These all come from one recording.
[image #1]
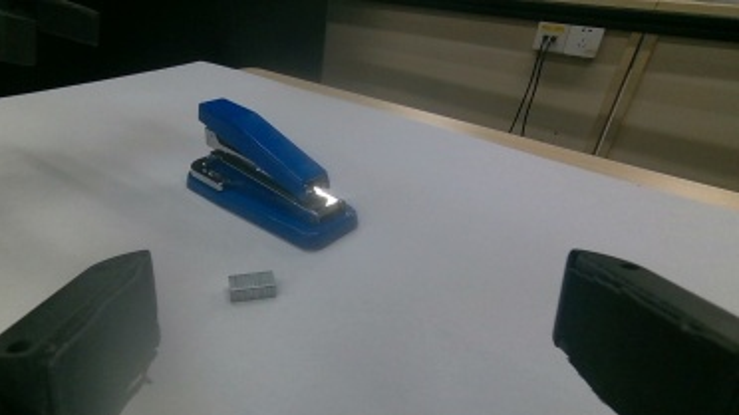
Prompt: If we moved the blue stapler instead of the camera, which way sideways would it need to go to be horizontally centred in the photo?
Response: right

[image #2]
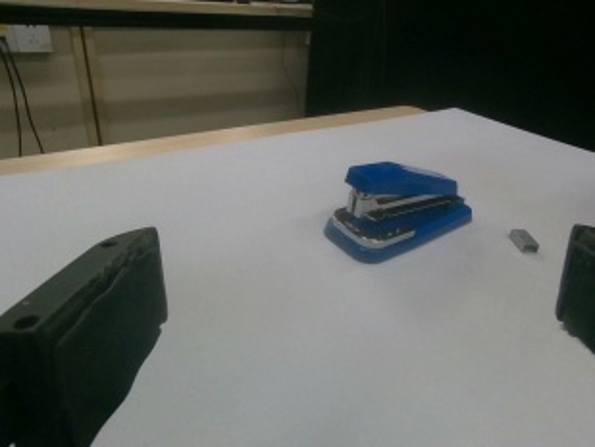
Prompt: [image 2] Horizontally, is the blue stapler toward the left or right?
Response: right

